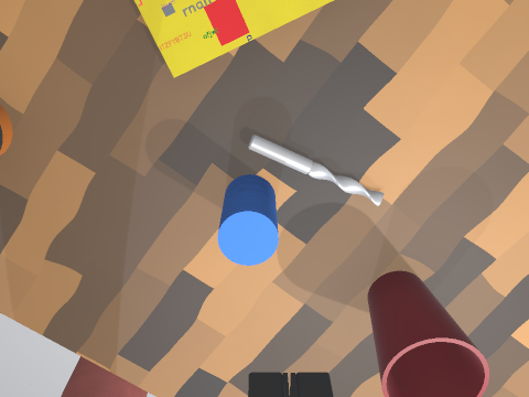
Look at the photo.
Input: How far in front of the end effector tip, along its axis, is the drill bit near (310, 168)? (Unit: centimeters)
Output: roughly 22.9 centimetres
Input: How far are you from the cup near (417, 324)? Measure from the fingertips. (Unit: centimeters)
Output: roughly 21.3 centimetres
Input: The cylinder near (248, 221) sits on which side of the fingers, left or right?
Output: left
